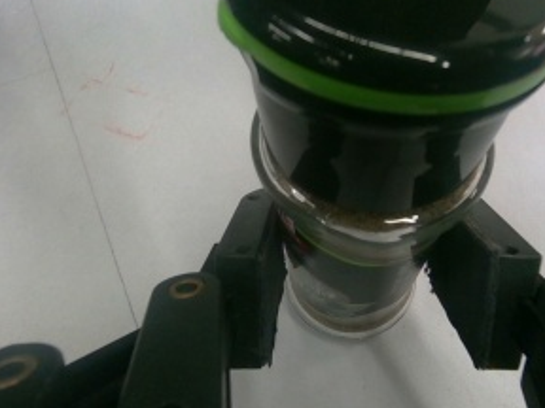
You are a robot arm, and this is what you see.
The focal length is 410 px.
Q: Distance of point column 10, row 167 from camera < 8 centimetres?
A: No
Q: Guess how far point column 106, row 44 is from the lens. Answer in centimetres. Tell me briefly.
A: Maybe 21 centimetres.
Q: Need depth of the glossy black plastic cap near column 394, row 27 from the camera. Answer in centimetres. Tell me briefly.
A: About 4 centimetres.
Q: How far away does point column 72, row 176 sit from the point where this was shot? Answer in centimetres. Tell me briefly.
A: Roughly 17 centimetres from the viewpoint.
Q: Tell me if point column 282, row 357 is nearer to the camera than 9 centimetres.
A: No
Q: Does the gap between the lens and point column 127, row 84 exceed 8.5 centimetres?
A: Yes
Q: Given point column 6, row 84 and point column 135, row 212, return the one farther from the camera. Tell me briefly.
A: That would be point column 6, row 84.
